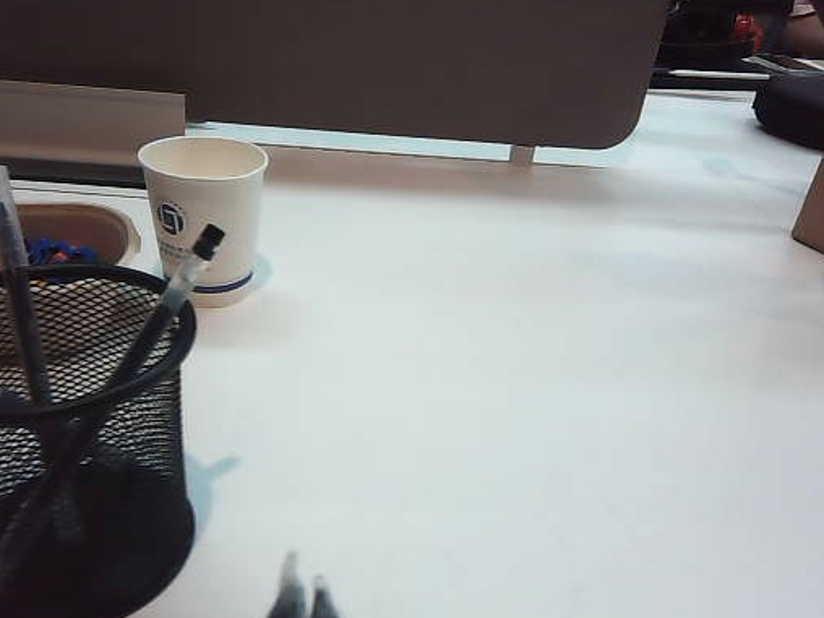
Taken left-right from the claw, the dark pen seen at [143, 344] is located 71 millimeters to the left.
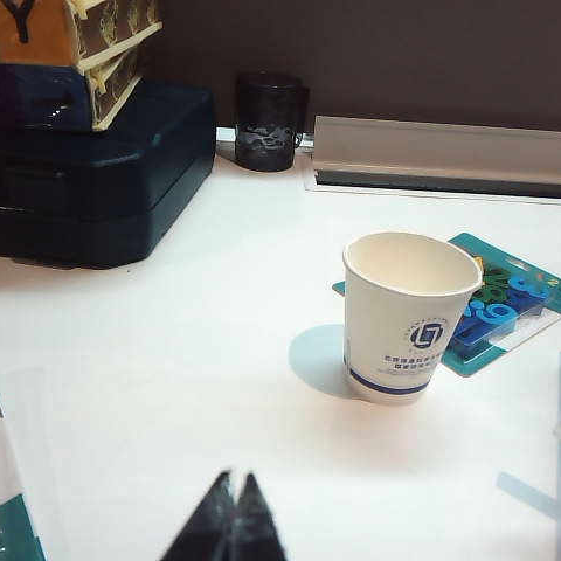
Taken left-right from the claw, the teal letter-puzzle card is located 176 millimeters to the right.
